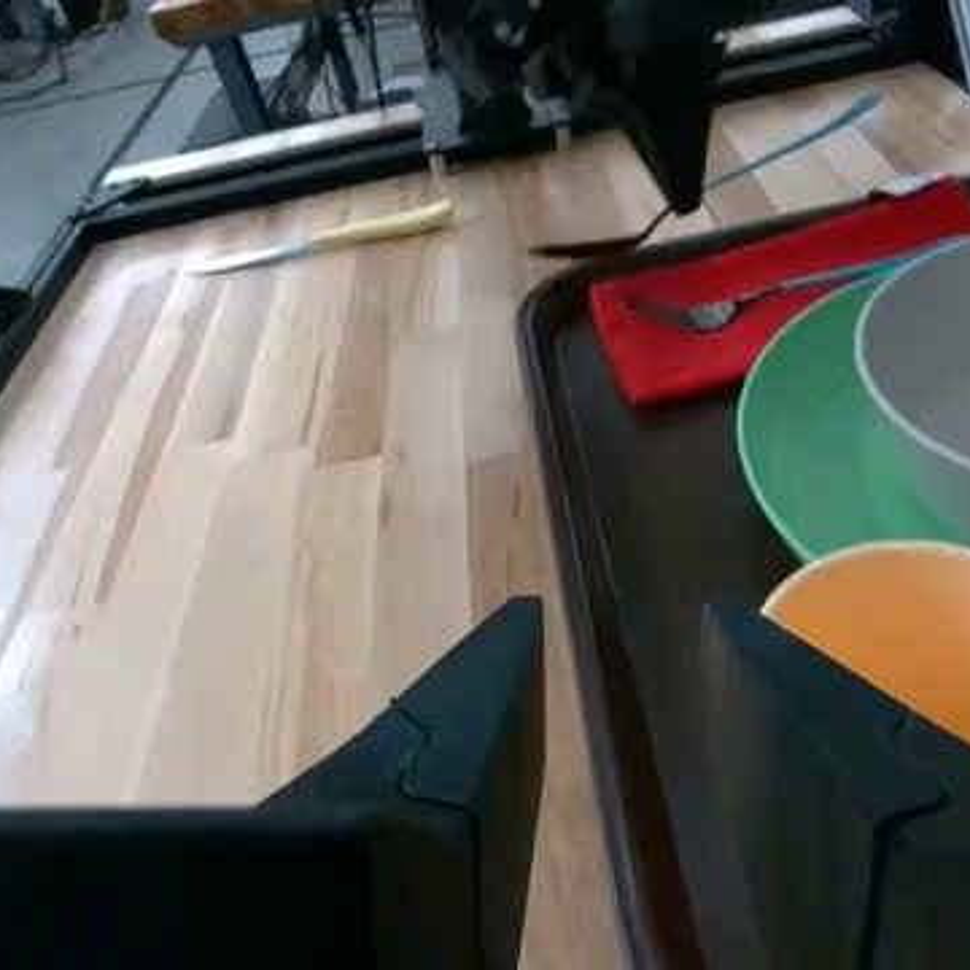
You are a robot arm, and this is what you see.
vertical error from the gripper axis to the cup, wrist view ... down: 7.6 centimetres
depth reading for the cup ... 25.0 centimetres
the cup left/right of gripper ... right
